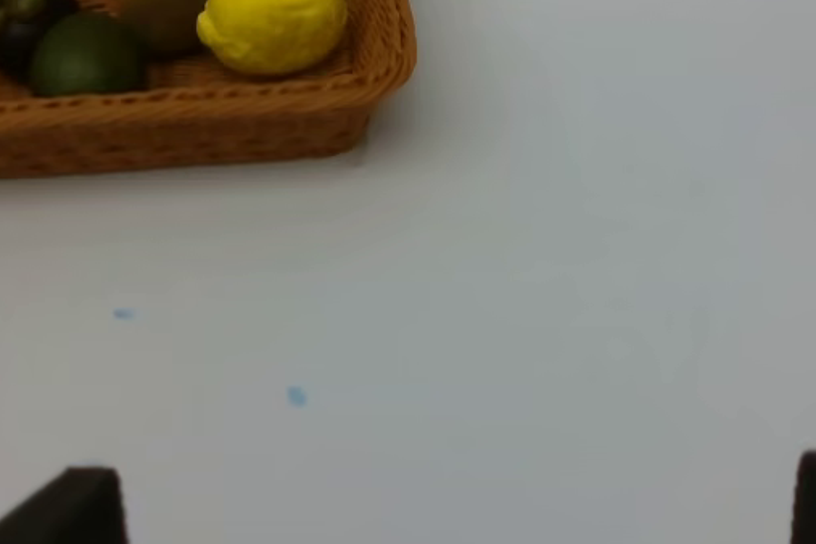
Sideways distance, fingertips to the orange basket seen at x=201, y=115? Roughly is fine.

Looks like 11 centimeters left.

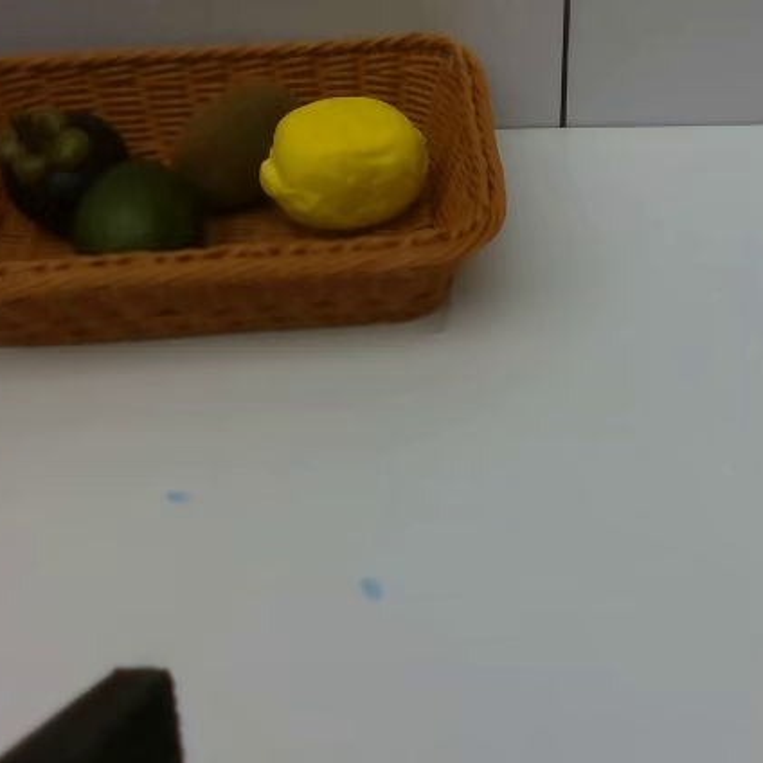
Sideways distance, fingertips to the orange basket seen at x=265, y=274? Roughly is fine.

Looks like 11 centimeters left.

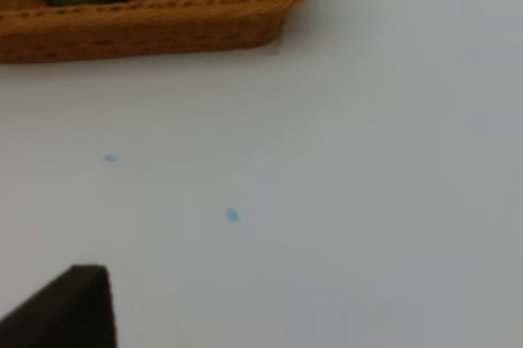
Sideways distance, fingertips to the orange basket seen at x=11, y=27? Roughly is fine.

Looks like 22 centimeters left.

